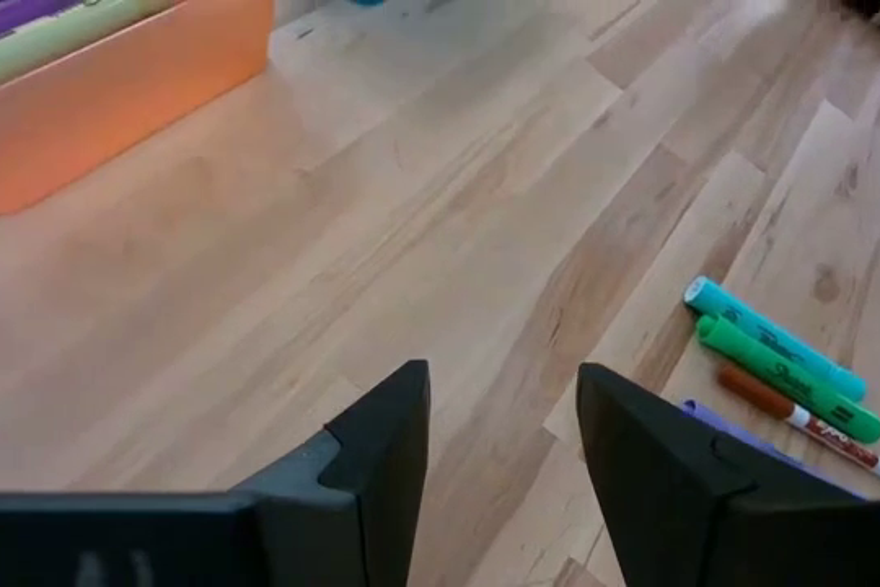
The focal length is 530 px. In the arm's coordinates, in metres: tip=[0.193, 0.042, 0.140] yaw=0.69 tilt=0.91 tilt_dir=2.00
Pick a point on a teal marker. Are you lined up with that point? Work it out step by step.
Teal marker: at (709, 299)
Where the gripper would land if lowered vertically: (385, 499)
Offset right in the image ≈ 0.180 m
Offset up in the image ≈ 0.117 m
Image right, in the arm's axes = (cos(yaw), sin(yaw)) = (cos(0.69), sin(0.69)) = (0.771, 0.637)
Image up, in the arm's axes = (-sin(yaw), cos(yaw)) = (-0.637, 0.771)
Move = offset right × image right + offset up × image up = 0.180 × (0.771, 0.637) + 0.117 × (-0.637, 0.771) = (0.064, 0.205) m
New position = tip + move = (0.193, 0.042) + (0.064, 0.205) = (0.257, 0.247) m
Length of the move = √(0.064² + 0.205²) = 0.215 m
Lined up (within 0.02 m)? 0.215 ≥ 0.02, so no
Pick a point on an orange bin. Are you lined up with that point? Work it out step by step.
Orange bin: at (28, 132)
Where the gripper would land if lowered vertically: (385, 499)
Offset right in the image ≈ -0.162 m
Offset up in the image ≈ 0.123 m
Image right, in the arm's axes = (cos(yaw), sin(yaw)) = (cos(0.69), sin(0.69)) = (0.771, 0.637)
Image up, in the arm's axes = (-sin(yaw), cos(yaw)) = (-0.637, 0.771)
Move = offset right × image right + offset up × image up = -0.162 × (0.771, 0.637) + 0.123 × (-0.637, 0.771) = (-0.203, -0.008) m
New position = tip + move = (0.193, 0.042) + (-0.203, -0.008) = (-0.010, 0.034) m
Length of the move = √((-0.203)² + (-0.008)²) = 0.203 m
Lined up (within 0.02 m)? 0.203 ≥ 0.02, so no
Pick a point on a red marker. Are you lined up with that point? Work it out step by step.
Red marker: at (739, 380)
Where the gripper would land if lowered vertically: (385, 499)
Offset right in the image ≈ 0.194 m
Offset up in the image ≈ 0.070 m
Image right, in the arm's axes = (cos(yaw), sin(yaw)) = (cos(0.69), sin(0.69)) = (0.771, 0.637)
Image up, in the arm's axes = (-sin(yaw), cos(yaw)) = (-0.637, 0.771)
Move = offset right × image right + offset up × image up = 0.194 × (0.771, 0.637) + 0.070 × (-0.637, 0.771) = (0.105, 0.178) m
New position = tip + move = (0.193, 0.042) + (0.105, 0.178) = (0.298, 0.220) m
Length of the move = √(0.105² + 0.178²) = 0.207 m
Lined up (within 0.02 m)? 0.207 ≥ 0.02, so no
